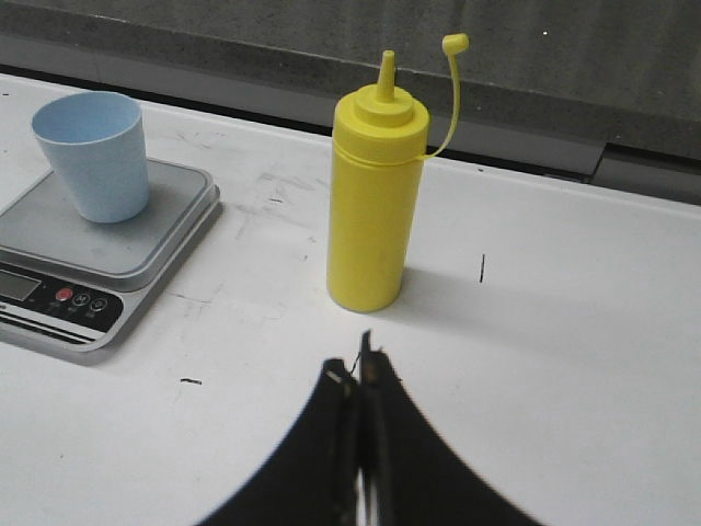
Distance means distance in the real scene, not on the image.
straight-line distance the point at x=582, y=193 to the point at x=343, y=341 ... 0.32 metres.
the point at x=536, y=181 z-depth ... 0.58 metres.
range offset the point at x=582, y=193 behind the point at x=343, y=341 ... 0.16 metres.
the point at x=417, y=400 z-depth ... 0.38 metres.
closest to lens, the point at x=663, y=121 or the point at x=411, y=489 ... The point at x=411, y=489.
the point at x=309, y=186 distance from lens ... 0.55 metres.
spatial distance the point at x=663, y=121 to the point at x=309, y=186 ... 0.34 metres.
